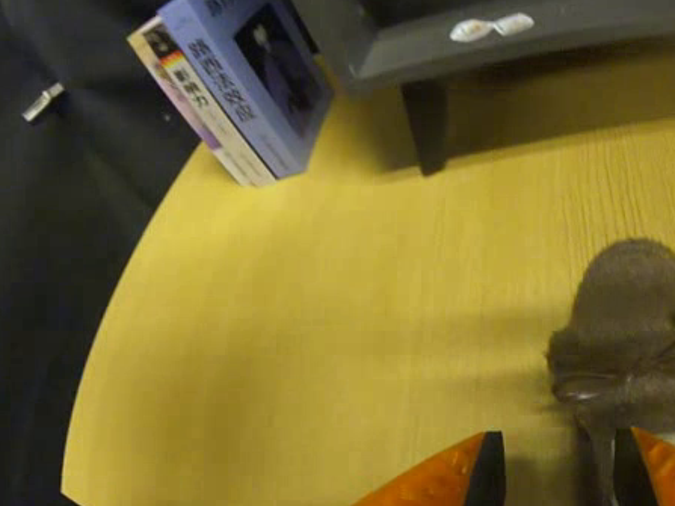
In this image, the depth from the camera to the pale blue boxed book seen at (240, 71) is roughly 45.3 cm.
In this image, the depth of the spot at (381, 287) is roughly 36.7 cm.
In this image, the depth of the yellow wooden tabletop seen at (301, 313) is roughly 39.4 cm.
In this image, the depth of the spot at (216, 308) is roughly 45.2 cm.
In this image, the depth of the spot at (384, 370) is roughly 31.9 cm.
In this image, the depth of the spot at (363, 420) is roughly 30.4 cm.
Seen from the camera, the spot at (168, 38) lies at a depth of 40.8 cm.
